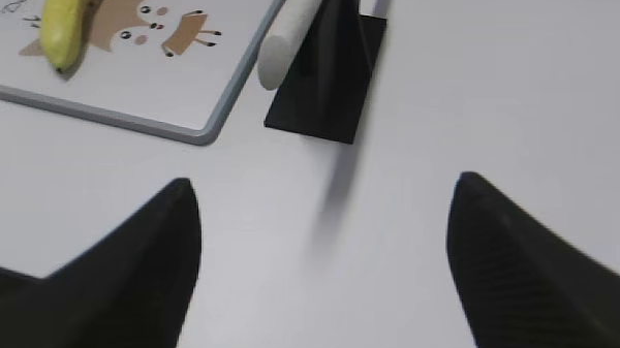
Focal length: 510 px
Question: Tell me how much farther the gripper must advance to line up with the black stand seen at [320, 97]. (Unit: centimeters)
Answer: About 26.0 cm along the axis.

Question: Is the black stand seen at [320, 97] on the gripper's line, within 4 cm? Return a boolean.
Answer: False

